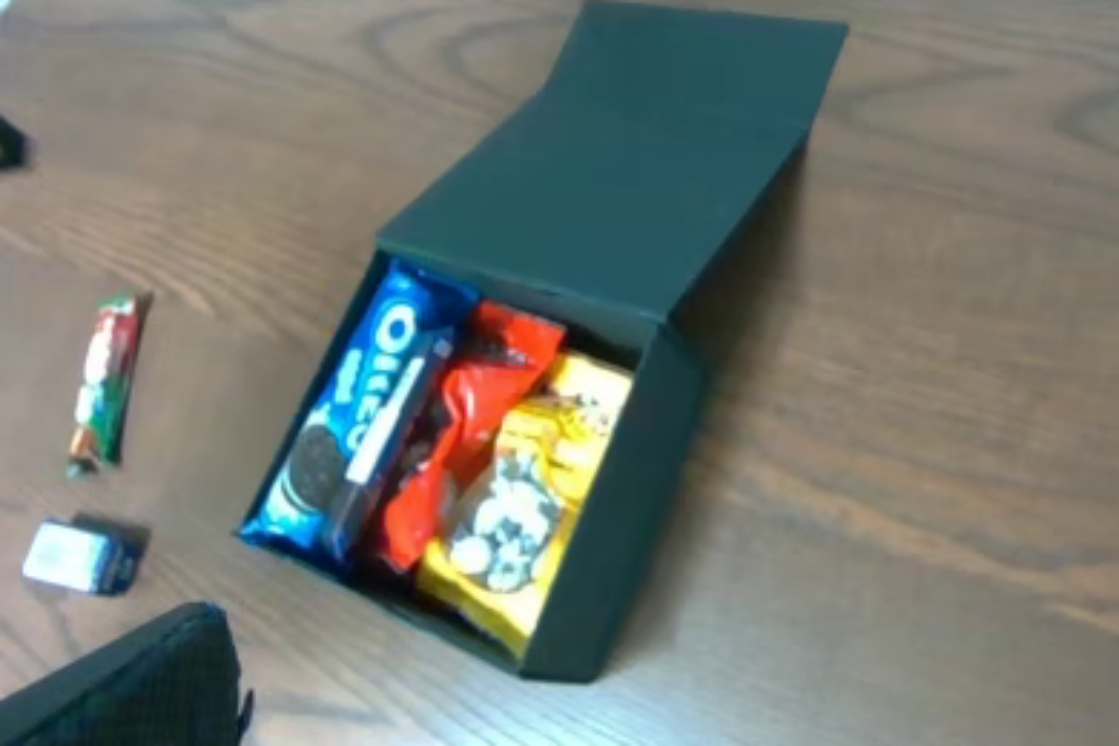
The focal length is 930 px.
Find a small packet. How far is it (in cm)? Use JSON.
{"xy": [497, 552], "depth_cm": 48.0}
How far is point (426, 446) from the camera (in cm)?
50.7
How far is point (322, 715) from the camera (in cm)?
53.5
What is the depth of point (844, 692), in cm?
44.5
